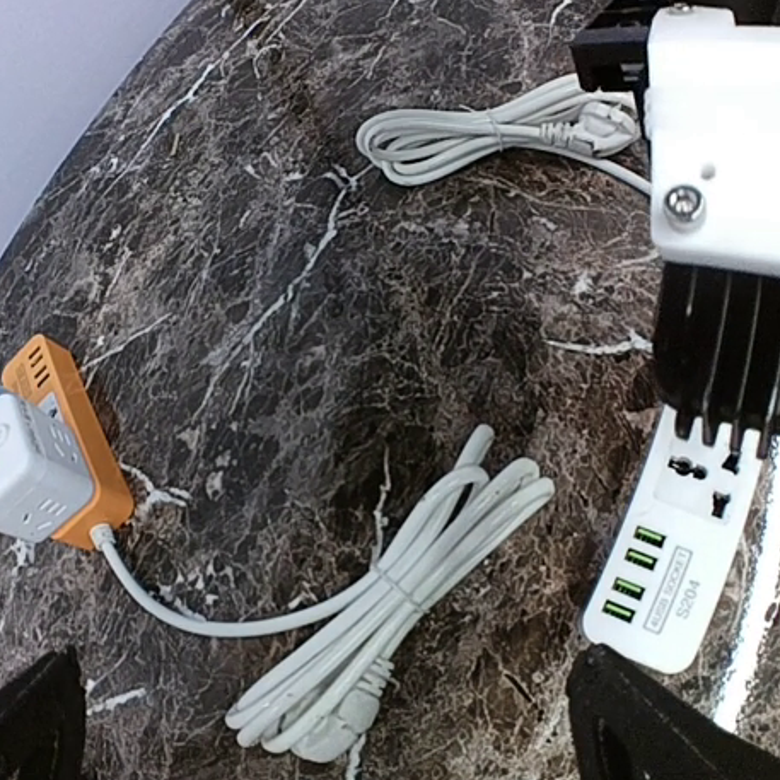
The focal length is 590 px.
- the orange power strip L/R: Left
